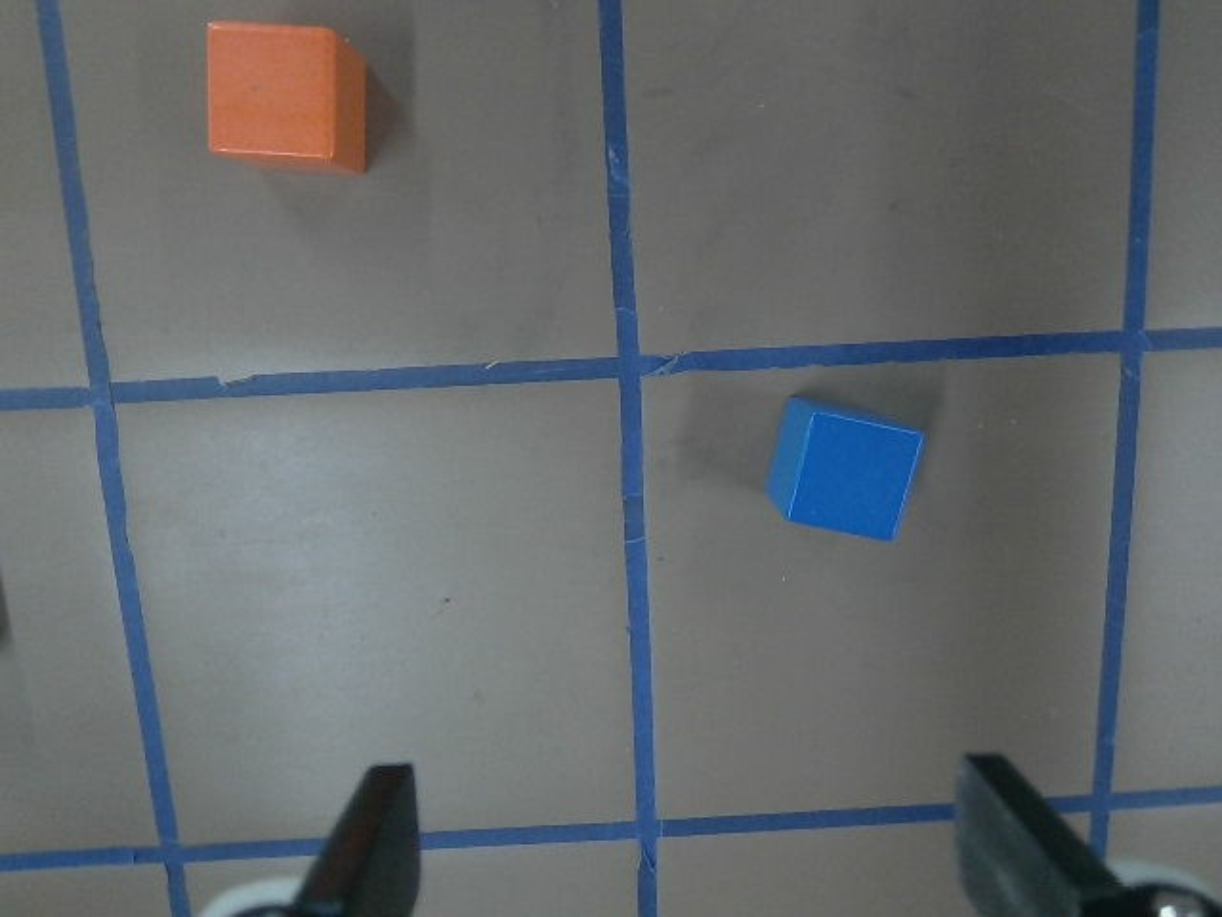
The distance from the camera to the blue block is 374 mm.
The blue block is roughly 63 mm across.
